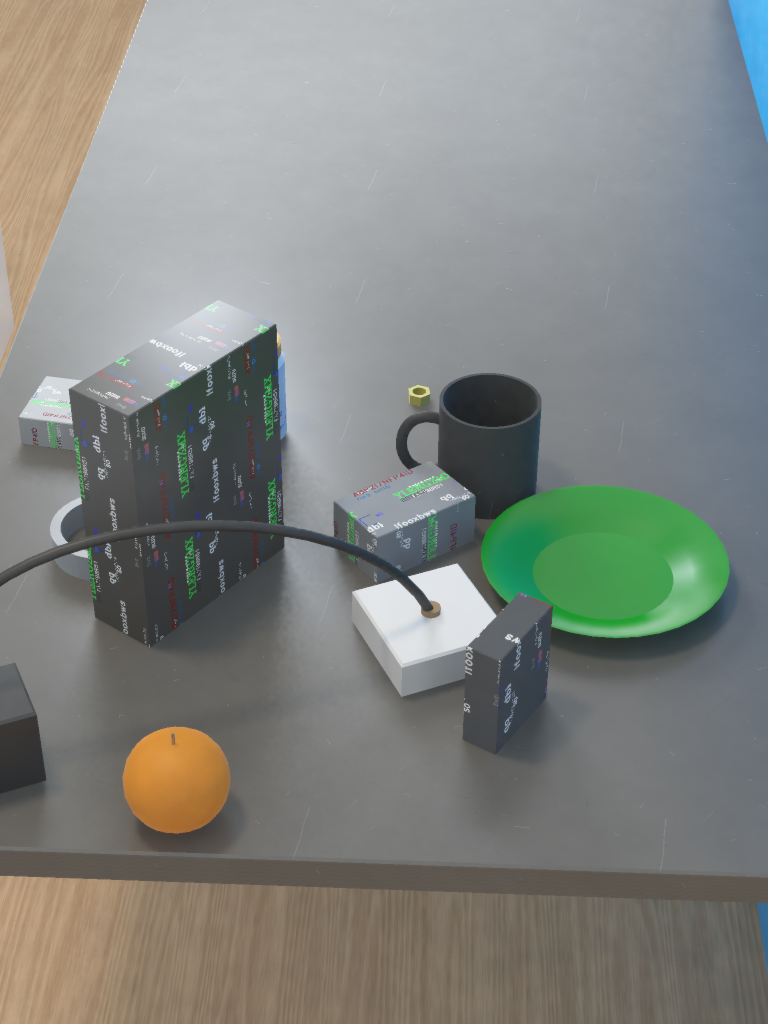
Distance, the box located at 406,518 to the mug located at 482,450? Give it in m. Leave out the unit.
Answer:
0.09
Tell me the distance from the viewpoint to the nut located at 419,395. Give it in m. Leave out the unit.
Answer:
1.74
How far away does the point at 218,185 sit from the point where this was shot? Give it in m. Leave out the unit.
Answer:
2.11
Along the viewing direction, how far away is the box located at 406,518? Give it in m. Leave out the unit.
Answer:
1.52
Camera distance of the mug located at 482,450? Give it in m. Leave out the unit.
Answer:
1.56
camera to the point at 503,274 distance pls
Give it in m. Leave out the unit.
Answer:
1.95
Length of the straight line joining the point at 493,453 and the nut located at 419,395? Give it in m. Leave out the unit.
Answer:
0.20
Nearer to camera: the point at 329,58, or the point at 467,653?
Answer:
point at 467,653
